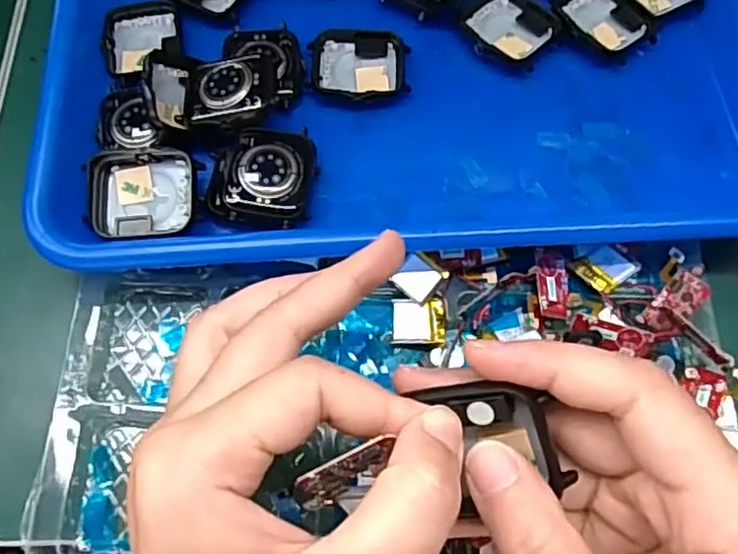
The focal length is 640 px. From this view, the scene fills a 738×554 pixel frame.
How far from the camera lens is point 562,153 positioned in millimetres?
293

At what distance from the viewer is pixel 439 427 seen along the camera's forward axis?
0.170 metres

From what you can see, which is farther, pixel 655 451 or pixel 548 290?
pixel 548 290

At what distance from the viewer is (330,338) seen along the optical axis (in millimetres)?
268

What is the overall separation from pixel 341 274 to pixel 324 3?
17.8 cm

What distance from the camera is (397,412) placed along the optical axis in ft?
0.560

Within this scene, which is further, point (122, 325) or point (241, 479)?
point (122, 325)

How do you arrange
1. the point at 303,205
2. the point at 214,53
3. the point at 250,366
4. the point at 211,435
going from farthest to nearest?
the point at 214,53
the point at 303,205
the point at 250,366
the point at 211,435

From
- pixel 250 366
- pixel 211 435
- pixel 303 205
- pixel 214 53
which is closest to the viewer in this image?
pixel 211 435

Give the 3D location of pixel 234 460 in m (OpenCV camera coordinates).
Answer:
(-0.031, 0.041, 0.150)

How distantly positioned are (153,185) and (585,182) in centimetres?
18.8

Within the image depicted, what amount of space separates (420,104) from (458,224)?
60 millimetres

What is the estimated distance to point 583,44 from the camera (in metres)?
0.303

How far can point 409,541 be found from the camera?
15.0 cm

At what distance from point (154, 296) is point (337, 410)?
13.8 cm

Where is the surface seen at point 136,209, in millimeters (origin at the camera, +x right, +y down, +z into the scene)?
(-97, -28, 260)

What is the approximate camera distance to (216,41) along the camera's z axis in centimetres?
29.3

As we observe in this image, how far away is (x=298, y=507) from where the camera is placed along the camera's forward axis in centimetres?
17.9

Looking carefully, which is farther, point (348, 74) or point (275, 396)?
point (348, 74)

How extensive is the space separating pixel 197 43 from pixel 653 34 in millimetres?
219

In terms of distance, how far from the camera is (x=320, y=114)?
0.288m

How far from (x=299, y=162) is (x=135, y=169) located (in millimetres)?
69

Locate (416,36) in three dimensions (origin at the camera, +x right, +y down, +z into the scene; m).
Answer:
(0.023, -0.116, 0.302)
